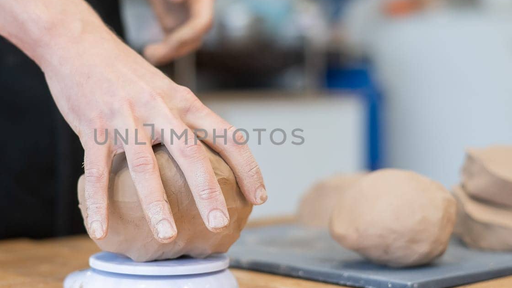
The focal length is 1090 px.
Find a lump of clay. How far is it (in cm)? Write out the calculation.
Position in the image: (181, 205)
Edges: (81, 214), (249, 212)
Apparent size = sqrt((249 - 81)**2 + (214 - 212)**2) = 168 px
True size ~ 13.5 cm
Distance = focal length * true size / apparent size = 1090 * 13.5 / 168 = 87.6 cm
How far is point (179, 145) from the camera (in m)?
0.86
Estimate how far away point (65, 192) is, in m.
1.28
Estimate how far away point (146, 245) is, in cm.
87.6
